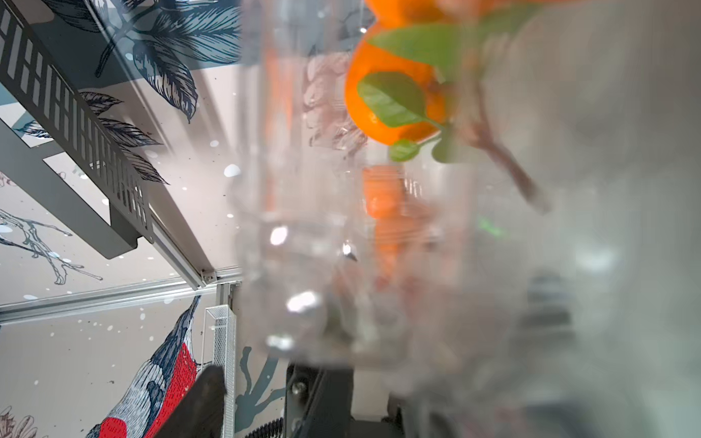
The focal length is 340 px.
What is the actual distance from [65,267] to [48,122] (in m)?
0.62

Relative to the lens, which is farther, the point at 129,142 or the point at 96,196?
the point at 129,142

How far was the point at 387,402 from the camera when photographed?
21.8 centimetres

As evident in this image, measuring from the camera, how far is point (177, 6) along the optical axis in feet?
1.18

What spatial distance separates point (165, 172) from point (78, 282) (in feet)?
1.50

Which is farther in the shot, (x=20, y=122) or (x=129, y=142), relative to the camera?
(x=129, y=142)

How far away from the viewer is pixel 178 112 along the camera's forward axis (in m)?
0.48

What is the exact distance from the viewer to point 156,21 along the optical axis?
36.8cm

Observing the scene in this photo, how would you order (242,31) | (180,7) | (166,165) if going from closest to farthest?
(180,7)
(242,31)
(166,165)

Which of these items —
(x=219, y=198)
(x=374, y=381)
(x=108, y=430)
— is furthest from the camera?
(x=108, y=430)

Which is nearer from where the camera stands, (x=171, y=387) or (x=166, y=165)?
(x=166, y=165)

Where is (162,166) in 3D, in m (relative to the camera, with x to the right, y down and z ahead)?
(-0.330, -0.086, 0.558)

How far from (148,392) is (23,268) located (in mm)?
388

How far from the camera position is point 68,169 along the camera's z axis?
0.31 m

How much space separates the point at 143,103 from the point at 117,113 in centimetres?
4.3

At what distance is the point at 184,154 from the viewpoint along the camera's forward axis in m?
0.55

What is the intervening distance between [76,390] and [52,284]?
0.24 m

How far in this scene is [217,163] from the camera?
1.891 feet

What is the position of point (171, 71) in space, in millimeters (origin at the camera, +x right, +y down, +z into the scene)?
(-242, -185, 422)

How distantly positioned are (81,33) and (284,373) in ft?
2.32

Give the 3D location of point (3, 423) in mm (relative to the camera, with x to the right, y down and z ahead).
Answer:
(-772, 423, 716)

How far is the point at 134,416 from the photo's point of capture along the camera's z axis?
0.74m

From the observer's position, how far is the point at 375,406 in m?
0.22
